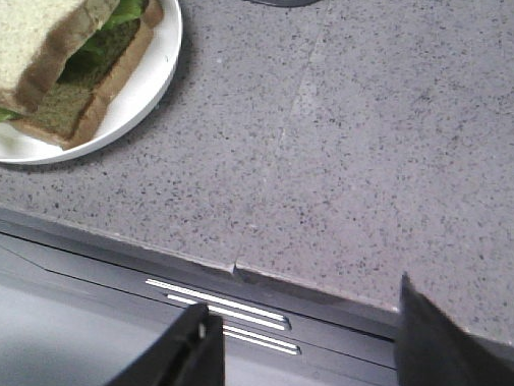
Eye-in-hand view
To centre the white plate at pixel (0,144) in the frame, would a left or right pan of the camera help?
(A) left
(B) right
(A) left

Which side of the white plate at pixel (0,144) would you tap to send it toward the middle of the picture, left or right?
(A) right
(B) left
(B) left

